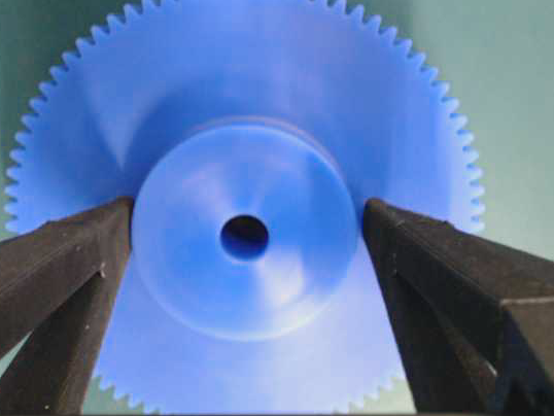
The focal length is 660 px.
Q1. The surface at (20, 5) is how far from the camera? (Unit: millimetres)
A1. 164 mm.

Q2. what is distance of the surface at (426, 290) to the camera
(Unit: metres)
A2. 0.127 m.

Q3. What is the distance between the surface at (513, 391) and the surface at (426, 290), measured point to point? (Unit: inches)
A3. 1.3 in.

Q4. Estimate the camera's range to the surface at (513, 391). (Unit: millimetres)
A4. 95 mm.

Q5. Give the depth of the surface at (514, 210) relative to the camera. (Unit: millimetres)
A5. 181 mm.

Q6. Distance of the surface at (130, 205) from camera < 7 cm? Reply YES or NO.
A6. NO.

